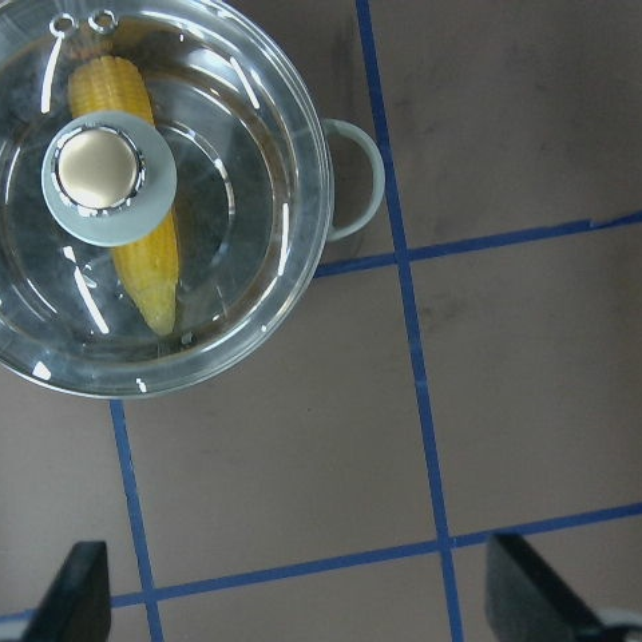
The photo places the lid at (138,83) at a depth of 39 cm.
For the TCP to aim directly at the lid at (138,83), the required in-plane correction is 8 cm left and 18 cm up.
